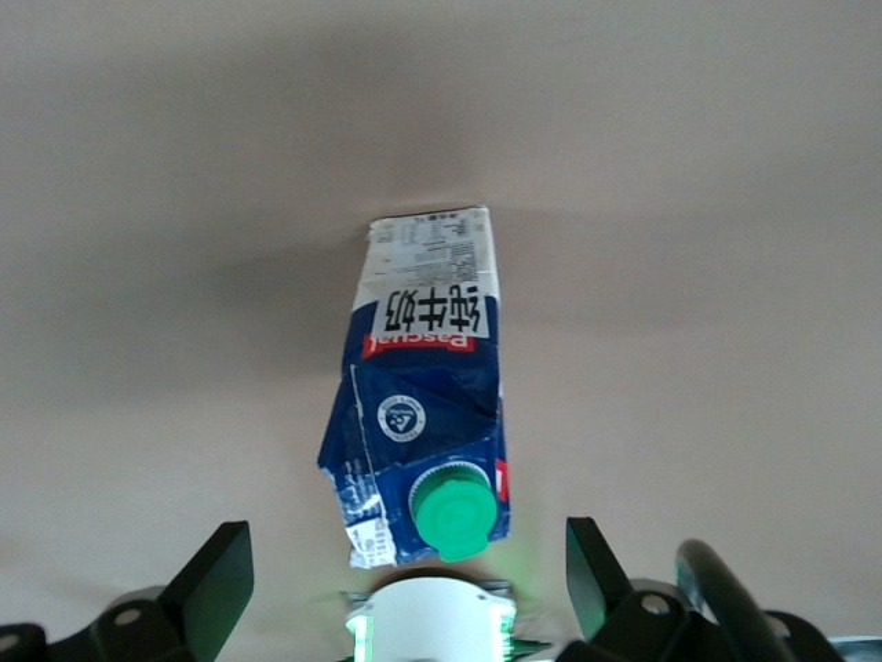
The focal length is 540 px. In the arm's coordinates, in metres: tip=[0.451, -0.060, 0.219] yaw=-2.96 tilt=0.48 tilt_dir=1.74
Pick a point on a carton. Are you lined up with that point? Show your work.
Carton: pixel (422, 400)
Where the gripper would land: (412, 456)
Error right in the picture ~ 0.003 m
Error up in the picture ~ 0.008 m
Picture right, in the arm's axes = (cos(yaw), sin(yaw)) = (cos(-2.96), sin(-2.96)) = (-0.984, -0.181)
Picture up, in the arm's axes = (-sin(yaw), cos(yaw)) = (0.181, -0.984)
Move = error right * picture right + error up * picture up = 0.003 * (-0.984, -0.181) + 0.008 * (0.181, -0.984) = (-0.002, -0.008) m
Goal = tip + move = (0.451, -0.060) + (-0.002, -0.008) = (0.449, -0.068) m
Length of the move = sqrt((-0.002)**2 + (-0.008)**2) = 0.008 m
Lined up (within 0.02 m)? 0.008 < 0.02, so yes
